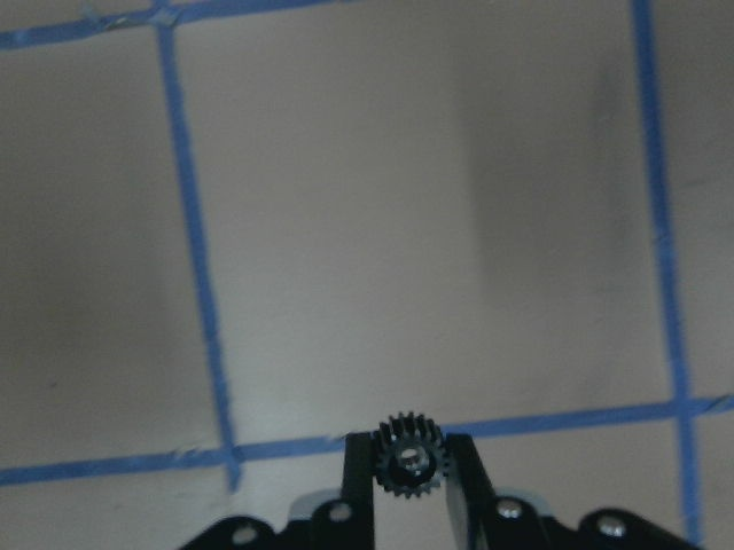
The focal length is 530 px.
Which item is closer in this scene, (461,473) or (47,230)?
(461,473)

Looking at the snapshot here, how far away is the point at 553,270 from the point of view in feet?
0.92

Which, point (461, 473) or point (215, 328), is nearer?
point (461, 473)

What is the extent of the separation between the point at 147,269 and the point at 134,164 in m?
0.06

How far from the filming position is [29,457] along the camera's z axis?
0.30 m

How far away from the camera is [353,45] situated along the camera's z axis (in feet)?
0.89

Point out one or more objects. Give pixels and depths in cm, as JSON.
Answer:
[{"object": "small black toothed bearing gear", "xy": [405, 458], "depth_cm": 15.0}]

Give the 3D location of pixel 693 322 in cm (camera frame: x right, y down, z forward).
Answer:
(17.0, 2.5, 28.0)

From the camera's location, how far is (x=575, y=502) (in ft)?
0.96

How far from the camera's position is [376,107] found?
0.28 meters

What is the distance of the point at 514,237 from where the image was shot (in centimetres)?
27.9

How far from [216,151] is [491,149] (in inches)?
5.65

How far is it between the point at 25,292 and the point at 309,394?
6.50 inches

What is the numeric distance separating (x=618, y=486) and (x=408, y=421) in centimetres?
19.9

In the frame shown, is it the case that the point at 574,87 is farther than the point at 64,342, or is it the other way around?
the point at 64,342

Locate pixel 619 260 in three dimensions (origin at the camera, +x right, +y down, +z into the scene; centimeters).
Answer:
(13.1, -0.8, 27.8)

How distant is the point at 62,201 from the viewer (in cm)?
28.6

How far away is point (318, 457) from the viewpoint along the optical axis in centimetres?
29.4
